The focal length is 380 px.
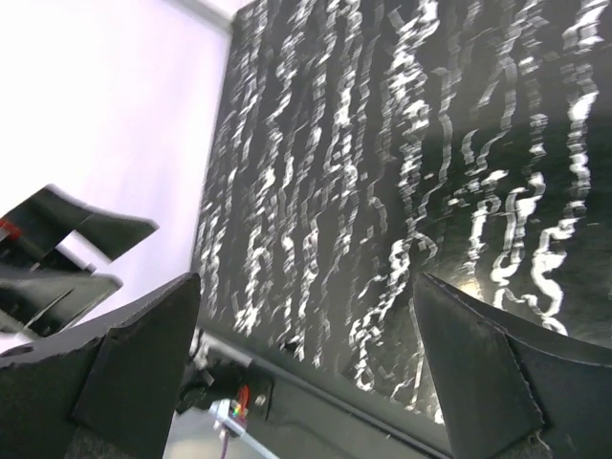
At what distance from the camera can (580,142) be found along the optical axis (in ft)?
1.206

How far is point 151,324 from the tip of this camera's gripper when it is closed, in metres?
0.062

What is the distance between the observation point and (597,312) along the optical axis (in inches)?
13.40

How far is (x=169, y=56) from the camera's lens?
841mm

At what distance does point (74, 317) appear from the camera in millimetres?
313

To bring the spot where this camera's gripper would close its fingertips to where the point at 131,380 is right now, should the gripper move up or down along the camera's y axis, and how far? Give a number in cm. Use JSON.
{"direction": "down", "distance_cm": 1.8}

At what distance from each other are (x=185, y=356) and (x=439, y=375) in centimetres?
8.8

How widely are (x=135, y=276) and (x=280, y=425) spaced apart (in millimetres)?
480

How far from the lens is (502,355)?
8.2cm

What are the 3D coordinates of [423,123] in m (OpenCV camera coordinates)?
(0.150, -0.145, 0.494)

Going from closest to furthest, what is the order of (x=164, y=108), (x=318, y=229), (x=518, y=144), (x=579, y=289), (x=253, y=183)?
(x=579, y=289), (x=518, y=144), (x=318, y=229), (x=253, y=183), (x=164, y=108)

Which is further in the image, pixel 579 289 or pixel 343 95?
pixel 343 95

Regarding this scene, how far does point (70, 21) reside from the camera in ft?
2.311

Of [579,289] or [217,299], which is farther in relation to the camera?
[217,299]

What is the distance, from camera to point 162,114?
0.844 m

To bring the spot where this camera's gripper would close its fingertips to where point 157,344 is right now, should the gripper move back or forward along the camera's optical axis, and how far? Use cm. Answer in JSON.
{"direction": "back", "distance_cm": 4.0}

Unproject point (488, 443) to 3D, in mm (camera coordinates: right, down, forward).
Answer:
(43, 51, 89)

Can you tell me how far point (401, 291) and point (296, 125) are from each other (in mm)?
356

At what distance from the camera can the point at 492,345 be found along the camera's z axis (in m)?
0.087

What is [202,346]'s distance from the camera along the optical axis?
0.766m

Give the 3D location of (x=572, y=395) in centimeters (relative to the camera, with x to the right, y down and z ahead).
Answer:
(4.3, 2.7, 6.1)

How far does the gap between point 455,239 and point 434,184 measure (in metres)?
0.077

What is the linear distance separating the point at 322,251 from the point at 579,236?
1.090 feet

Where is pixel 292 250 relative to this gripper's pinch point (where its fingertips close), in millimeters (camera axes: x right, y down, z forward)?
(-28, 8, 485)

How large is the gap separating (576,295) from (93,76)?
873 mm

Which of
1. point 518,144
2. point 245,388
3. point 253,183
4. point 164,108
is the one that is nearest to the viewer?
point 518,144

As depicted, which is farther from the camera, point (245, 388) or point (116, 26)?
point (116, 26)
